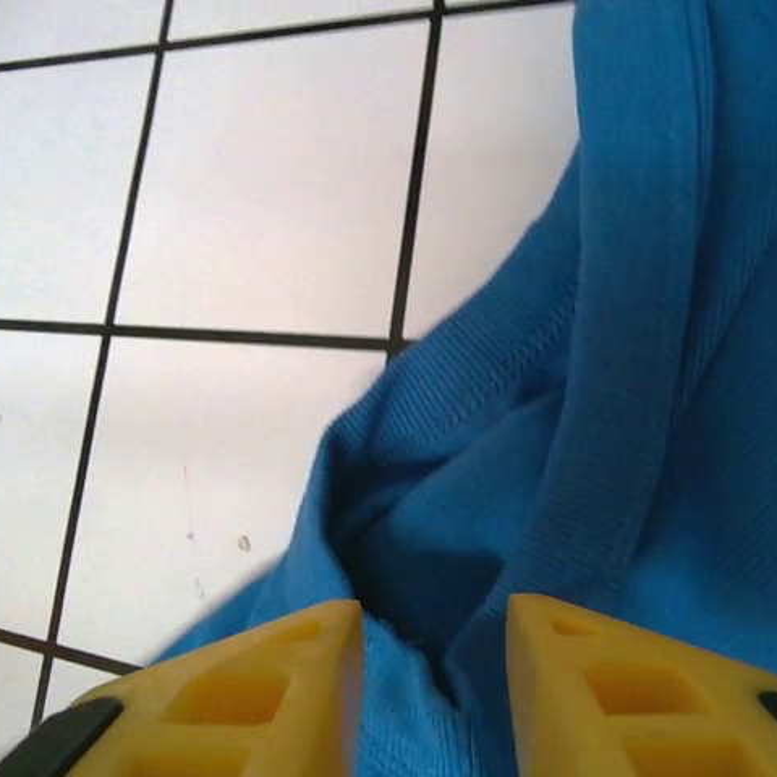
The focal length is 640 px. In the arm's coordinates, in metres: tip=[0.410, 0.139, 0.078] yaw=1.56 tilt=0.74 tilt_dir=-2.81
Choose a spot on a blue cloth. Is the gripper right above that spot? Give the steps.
Blue cloth: at (669, 429)
Spot straight below the gripper: (488, 606)
Gap right in the image: about 0.038 m
Gap up in the image: about 0.035 m
Image right, in the arm's axes = (cos(yaw), sin(yaw)) = (cos(1.56), sin(1.56)) = (0.011, 1.000)
Image up, in the arm's axes = (-sin(yaw), cos(yaw)) = (-1.000, 0.011)
Move = gap right * image right + gap up * image up = 0.038 * (0.011, 1.000) + 0.035 * (-1.000, 0.011) = (-0.035, 0.038) m
Target = tip + move = (0.410, 0.139) + (-0.035, 0.038) = (0.375, 0.177) m
Length of the move = sqrt((-0.035)^2 + 0.038^2) = 0.052 m
Lined up (within 0.02 m)? 0.052 >= 0.02, so no
